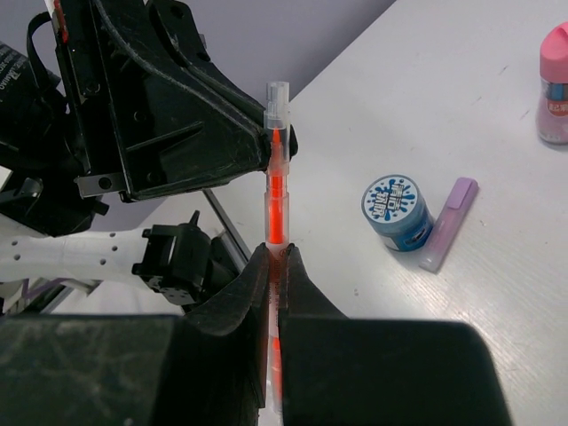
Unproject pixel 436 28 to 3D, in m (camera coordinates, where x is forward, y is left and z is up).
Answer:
(0.572, -0.239, 0.301)

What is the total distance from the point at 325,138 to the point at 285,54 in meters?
0.215

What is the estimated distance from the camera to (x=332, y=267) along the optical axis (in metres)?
0.448

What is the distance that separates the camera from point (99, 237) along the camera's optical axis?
41.1 cm

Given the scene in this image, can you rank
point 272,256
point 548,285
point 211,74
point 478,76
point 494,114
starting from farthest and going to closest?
point 478,76 → point 494,114 → point 548,285 → point 211,74 → point 272,256

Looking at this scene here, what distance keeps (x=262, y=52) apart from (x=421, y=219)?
0.456m

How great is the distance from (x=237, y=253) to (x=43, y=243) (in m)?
0.252

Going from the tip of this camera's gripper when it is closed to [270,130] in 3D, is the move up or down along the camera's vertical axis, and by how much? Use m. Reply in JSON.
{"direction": "up", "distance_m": 0.048}

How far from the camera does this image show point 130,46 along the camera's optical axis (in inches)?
5.88

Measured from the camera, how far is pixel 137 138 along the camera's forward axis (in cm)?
16.4

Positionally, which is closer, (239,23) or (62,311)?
(239,23)

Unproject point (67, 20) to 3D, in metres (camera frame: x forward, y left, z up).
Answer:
(0.157, 0.102, 0.087)

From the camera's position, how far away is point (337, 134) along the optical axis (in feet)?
1.857

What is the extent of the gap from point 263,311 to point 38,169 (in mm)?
229

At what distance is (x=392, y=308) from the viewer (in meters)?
0.384

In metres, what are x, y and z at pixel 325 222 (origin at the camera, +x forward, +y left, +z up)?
(0.490, -0.047, -0.017)

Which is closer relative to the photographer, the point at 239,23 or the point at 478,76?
the point at 478,76

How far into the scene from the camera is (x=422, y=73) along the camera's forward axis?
53.7 cm

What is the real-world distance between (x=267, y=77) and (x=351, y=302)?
0.469m

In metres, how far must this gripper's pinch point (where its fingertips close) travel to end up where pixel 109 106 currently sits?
0.109

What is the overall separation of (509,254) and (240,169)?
33.0 cm

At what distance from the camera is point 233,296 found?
0.091 m

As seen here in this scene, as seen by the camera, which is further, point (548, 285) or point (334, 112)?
point (334, 112)

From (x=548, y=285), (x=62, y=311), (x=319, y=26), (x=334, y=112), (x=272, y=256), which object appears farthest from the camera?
(x=62, y=311)

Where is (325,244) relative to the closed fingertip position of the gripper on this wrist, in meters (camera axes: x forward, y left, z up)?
(0.322, -0.051, -0.027)

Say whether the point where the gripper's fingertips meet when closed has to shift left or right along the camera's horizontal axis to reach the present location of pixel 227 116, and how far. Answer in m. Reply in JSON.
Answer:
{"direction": "left", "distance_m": 0.019}

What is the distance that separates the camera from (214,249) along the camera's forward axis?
56.4 cm
